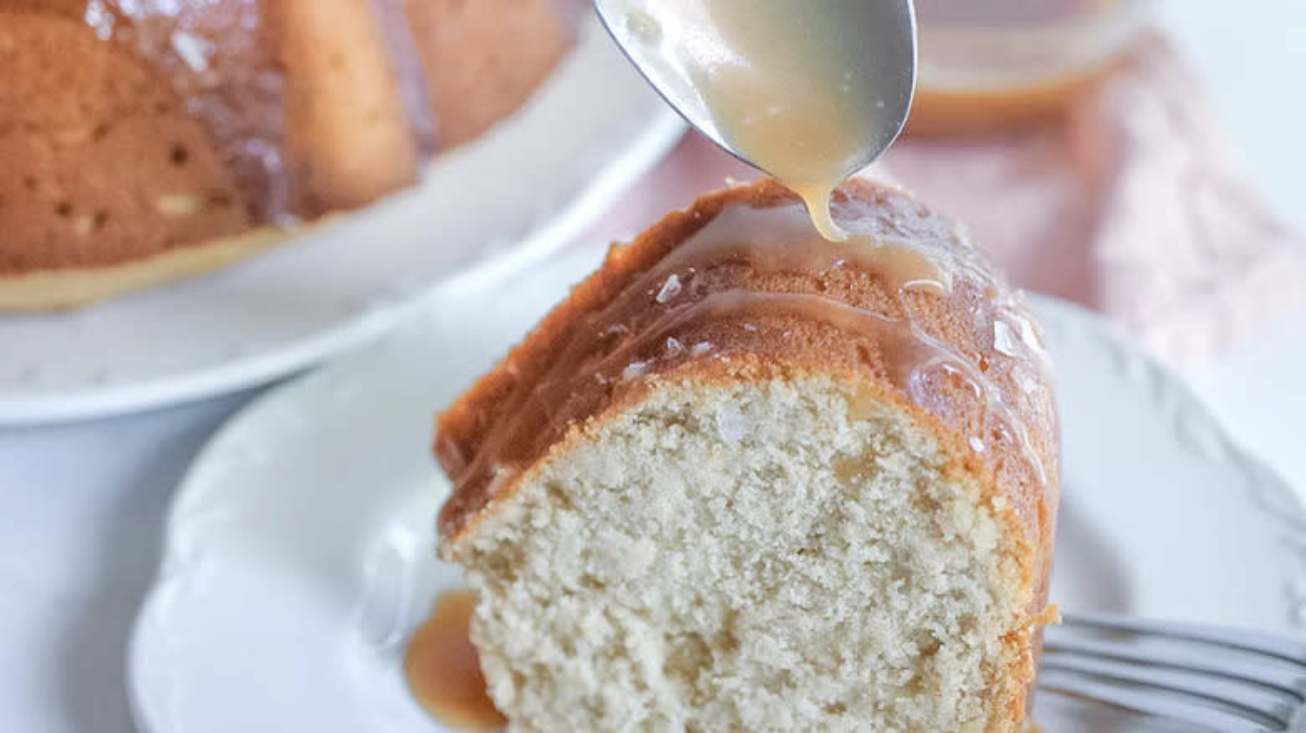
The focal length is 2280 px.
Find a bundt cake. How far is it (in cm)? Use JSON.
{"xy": [766, 481], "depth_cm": 30.5}
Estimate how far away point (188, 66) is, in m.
0.36
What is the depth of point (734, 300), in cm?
30.6
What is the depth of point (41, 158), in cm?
36.6
